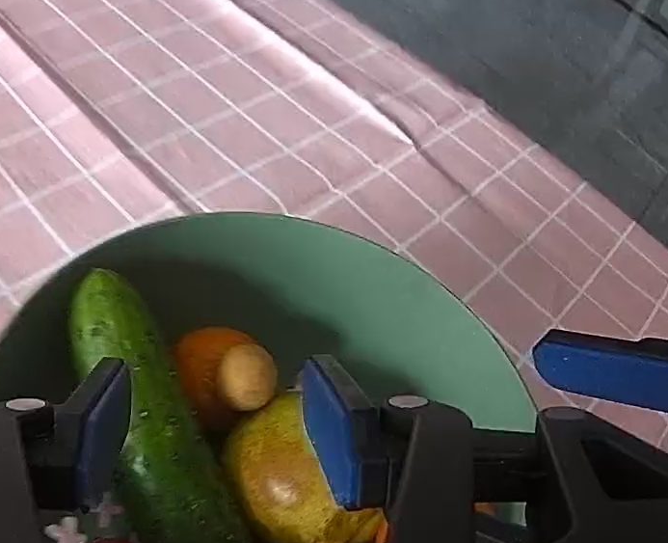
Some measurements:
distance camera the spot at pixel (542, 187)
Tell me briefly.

19.1 in, roughly.

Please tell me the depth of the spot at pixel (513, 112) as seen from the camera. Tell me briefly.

Roughly 52.2 in from the viewpoint.

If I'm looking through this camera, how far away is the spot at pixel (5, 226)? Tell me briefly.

Around 13.4 in.

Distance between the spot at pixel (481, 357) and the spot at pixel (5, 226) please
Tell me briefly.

Around 9.5 in, point to point.

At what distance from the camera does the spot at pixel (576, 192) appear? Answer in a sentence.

The spot at pixel (576, 192) sits about 19.4 in away.

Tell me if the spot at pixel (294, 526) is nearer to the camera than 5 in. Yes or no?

No.

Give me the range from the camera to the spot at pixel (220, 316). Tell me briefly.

Somewhere near 11.8 in.

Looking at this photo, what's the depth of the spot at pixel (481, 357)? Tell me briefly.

About 10.9 in from the camera.

